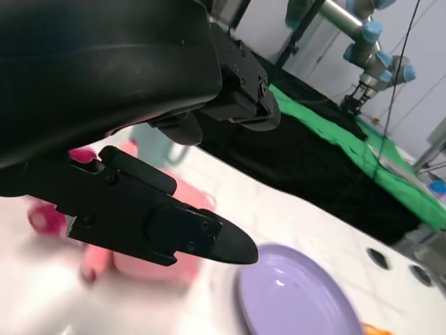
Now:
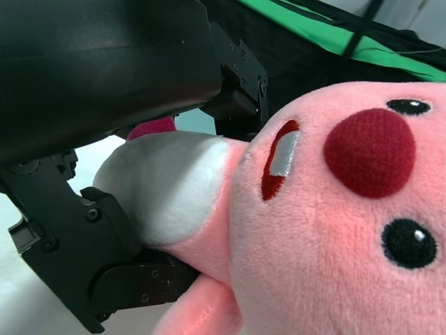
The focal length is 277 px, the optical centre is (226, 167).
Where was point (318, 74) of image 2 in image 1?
hidden
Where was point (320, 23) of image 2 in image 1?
hidden
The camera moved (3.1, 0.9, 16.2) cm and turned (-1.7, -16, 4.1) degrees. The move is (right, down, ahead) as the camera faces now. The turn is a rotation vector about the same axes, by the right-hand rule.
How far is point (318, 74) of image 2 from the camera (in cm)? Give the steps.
Match in image 1: hidden, so can't triangulate
Depth ≈ 54.6 cm
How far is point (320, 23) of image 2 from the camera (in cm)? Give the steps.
Match in image 1: hidden, so can't triangulate
Depth ≈ 59.3 cm
